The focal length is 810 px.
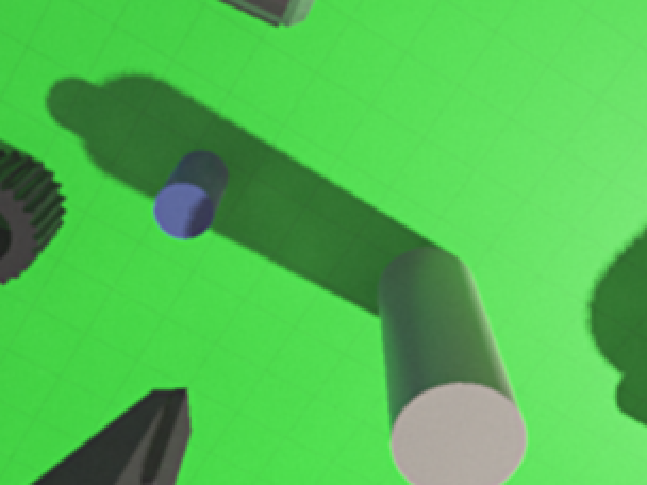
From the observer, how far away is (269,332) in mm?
235

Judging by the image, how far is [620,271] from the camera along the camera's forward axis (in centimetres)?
22.5

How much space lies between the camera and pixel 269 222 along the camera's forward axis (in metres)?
0.221

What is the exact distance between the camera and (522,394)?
9.49 inches

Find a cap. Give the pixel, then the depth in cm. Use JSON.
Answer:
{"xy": [192, 196], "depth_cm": 19.0}

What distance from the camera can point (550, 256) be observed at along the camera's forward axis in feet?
0.732

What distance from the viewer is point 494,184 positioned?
0.705 feet

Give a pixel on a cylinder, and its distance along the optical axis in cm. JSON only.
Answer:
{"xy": [445, 379], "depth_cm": 16.5}

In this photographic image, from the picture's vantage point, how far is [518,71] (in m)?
0.202

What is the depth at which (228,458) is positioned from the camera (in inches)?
9.92
